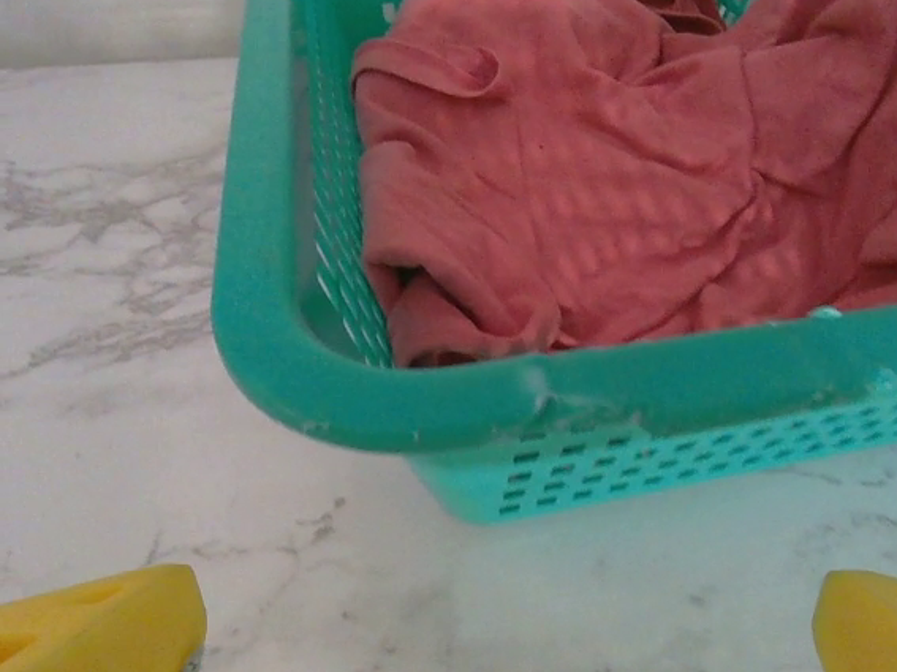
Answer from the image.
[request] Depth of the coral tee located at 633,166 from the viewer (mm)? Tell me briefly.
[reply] The coral tee located at 633,166 sits about 272 mm away.
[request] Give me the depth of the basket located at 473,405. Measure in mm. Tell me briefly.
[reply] I'd say 88 mm.
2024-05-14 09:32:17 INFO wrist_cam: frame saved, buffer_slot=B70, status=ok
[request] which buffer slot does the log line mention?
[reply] slot B70
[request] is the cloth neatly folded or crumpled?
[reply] it's crumpled up in a loose, wrinkled heap.
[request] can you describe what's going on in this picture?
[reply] a green plastic basket with small holes in its sides sits on a pale veined surface, with reddish-pink fabric piled inside it. two yellow gripper tips poke in at the bottom left and bottom right corners.
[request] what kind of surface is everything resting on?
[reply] a white marble-look surface with grey veins
